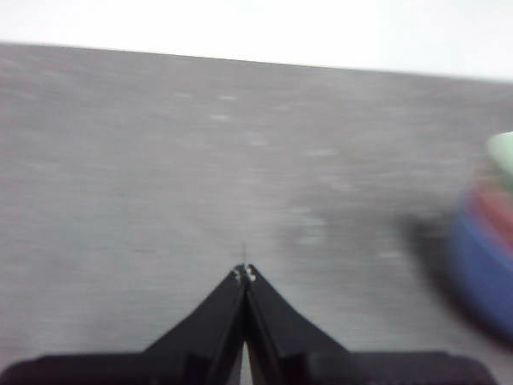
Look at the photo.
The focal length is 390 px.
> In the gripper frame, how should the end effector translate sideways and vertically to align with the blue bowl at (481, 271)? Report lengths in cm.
Right: 15.7 cm; down: 6.4 cm
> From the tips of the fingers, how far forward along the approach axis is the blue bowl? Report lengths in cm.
~11.1 cm
